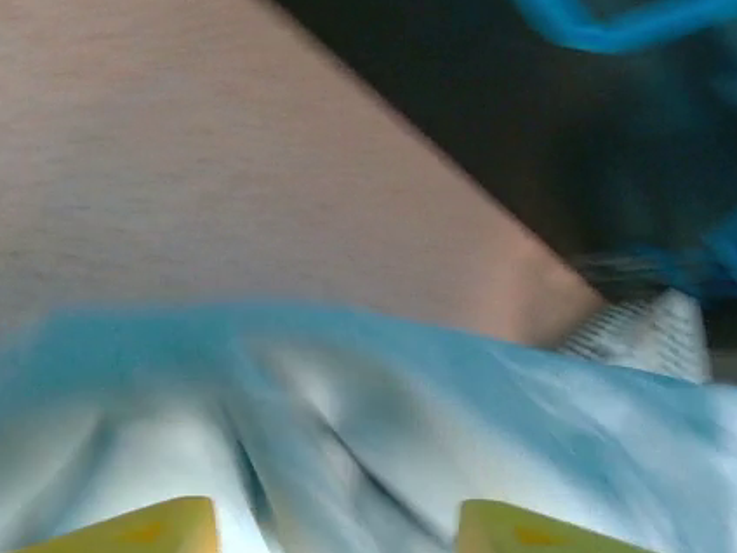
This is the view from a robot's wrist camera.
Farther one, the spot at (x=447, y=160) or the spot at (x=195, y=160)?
spot at (x=447, y=160)
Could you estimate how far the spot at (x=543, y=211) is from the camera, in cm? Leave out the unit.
60.0
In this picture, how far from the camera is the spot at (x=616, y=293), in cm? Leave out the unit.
72.3
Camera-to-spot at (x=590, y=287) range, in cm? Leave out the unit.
72.4
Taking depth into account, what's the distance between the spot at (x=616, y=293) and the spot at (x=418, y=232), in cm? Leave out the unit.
30.0
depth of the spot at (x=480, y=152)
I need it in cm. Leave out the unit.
53.8
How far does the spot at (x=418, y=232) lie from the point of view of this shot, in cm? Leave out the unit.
52.7
